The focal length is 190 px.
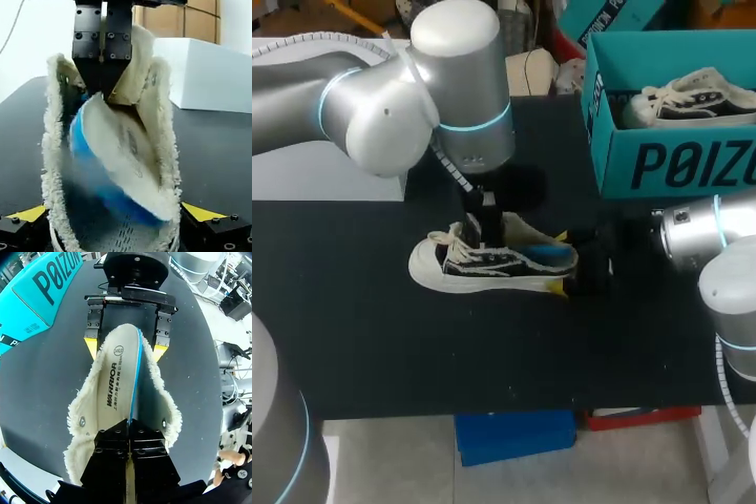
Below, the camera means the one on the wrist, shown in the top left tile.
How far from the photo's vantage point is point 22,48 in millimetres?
1282

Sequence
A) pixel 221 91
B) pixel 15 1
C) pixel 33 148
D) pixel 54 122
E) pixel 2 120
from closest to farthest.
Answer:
pixel 54 122 < pixel 33 148 < pixel 2 120 < pixel 221 91 < pixel 15 1

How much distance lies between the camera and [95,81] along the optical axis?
0.139 metres

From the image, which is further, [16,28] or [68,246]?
[16,28]

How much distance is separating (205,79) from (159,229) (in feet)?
1.110

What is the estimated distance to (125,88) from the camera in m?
0.146

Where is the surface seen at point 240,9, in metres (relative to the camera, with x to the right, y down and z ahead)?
(0.972, -1.000, 1.120)

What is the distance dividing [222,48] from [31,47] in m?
1.460

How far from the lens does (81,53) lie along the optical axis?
128 mm

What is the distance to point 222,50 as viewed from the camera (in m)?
0.322

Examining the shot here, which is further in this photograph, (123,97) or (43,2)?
(43,2)

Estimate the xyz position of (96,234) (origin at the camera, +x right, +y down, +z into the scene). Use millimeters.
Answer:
(-13, 48, 72)

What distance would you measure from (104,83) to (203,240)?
123 millimetres

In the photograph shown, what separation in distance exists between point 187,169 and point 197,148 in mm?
51

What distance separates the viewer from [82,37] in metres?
0.126

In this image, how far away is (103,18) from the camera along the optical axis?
0.131m

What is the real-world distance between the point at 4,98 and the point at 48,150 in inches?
67.45

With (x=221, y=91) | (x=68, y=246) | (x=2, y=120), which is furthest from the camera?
(x=221, y=91)

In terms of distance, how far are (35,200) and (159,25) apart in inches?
58.84

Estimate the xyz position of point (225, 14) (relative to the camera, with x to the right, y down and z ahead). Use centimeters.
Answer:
(90.2, -102.5, 129.8)

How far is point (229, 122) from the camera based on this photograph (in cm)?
32.5

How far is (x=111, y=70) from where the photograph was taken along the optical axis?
0.452ft

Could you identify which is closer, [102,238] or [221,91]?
[102,238]
